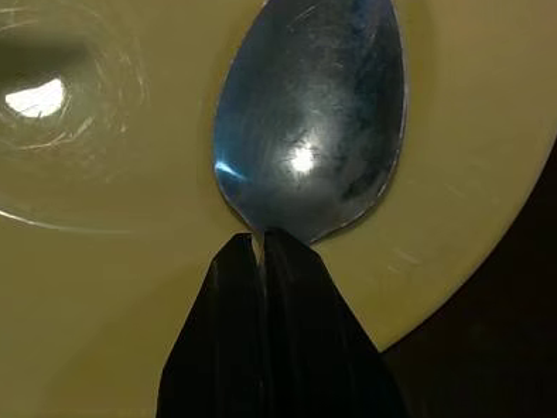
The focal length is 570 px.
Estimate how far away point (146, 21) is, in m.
0.121
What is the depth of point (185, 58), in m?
0.120
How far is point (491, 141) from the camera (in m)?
0.122
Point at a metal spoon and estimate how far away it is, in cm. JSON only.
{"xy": [307, 137], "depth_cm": 10.8}
